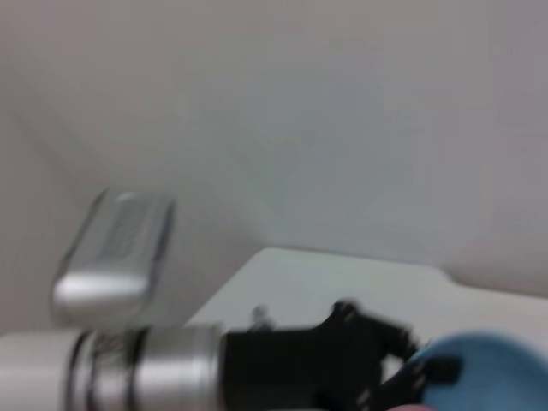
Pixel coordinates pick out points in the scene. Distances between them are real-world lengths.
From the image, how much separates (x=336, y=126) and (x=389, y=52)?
12.3 cm

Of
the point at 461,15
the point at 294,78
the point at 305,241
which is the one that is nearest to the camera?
the point at 461,15

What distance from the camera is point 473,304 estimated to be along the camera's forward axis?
521mm

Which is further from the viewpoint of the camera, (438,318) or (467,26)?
(438,318)

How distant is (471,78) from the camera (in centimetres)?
40.7

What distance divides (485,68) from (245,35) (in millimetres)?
237

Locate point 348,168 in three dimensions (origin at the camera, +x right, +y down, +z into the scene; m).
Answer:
(0.077, -0.043, 0.580)

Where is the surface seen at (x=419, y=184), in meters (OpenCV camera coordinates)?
(0.144, -0.023, 0.536)

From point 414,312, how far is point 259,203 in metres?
0.272

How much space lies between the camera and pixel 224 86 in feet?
1.960

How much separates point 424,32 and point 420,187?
0.182 m

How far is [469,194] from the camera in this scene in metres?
0.504

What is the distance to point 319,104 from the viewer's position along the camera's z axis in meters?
0.532

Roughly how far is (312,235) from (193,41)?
0.972 ft

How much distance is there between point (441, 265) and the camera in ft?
1.969

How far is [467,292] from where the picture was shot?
541mm

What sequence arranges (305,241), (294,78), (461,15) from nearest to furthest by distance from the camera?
(461,15), (294,78), (305,241)

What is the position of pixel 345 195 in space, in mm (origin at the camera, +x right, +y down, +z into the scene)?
(78, -13, 618)

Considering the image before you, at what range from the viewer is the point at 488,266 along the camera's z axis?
0.551 metres

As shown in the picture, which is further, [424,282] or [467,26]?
[424,282]

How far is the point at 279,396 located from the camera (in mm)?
280

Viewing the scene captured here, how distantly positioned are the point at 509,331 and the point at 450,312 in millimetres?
71

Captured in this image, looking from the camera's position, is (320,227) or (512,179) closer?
(512,179)
